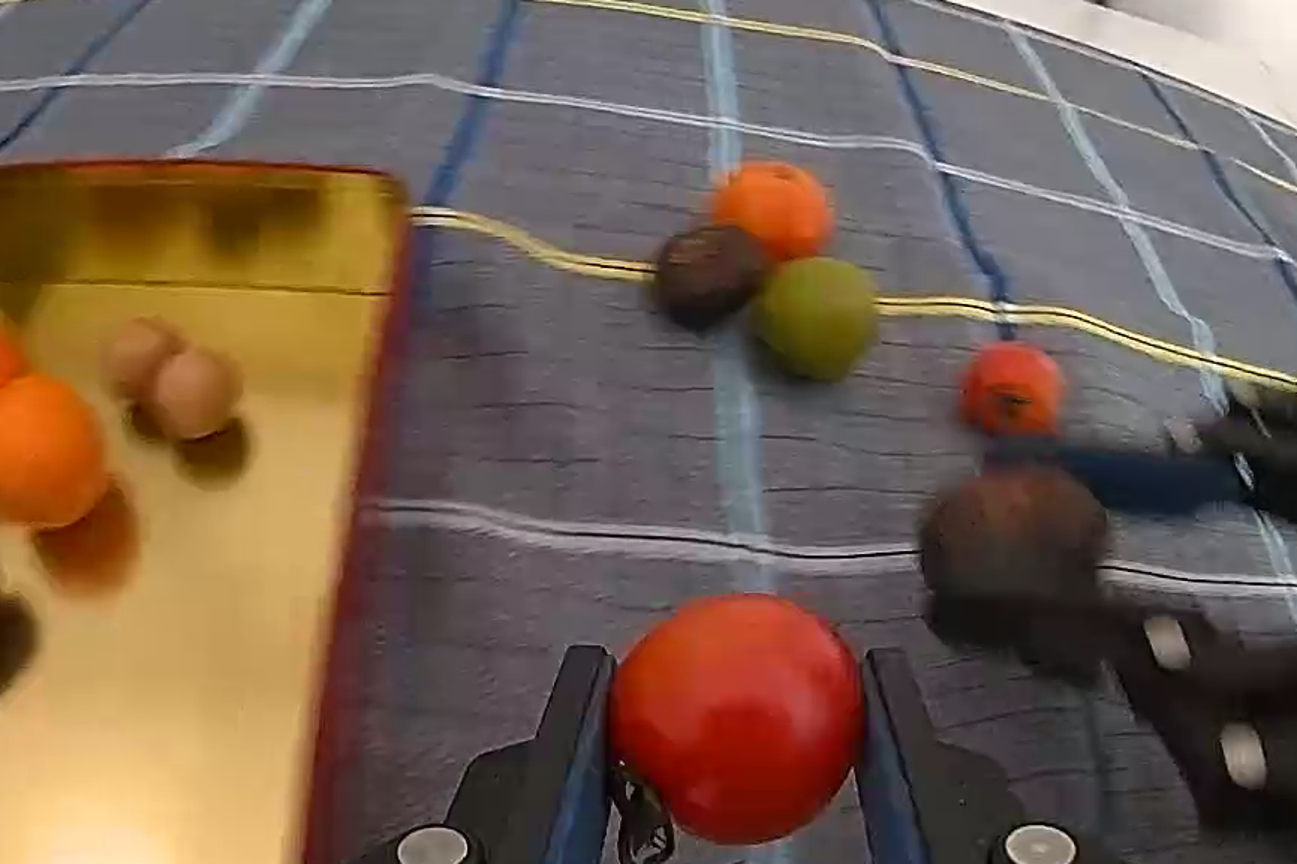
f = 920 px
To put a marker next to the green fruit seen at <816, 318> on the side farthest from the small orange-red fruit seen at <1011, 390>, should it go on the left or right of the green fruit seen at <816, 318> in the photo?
left
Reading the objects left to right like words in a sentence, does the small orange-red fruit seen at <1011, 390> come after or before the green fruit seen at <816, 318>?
after
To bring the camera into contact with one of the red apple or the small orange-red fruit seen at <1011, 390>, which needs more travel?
the small orange-red fruit
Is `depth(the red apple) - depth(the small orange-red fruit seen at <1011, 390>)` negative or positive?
negative
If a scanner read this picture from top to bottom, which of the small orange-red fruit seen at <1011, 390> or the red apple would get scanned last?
the red apple
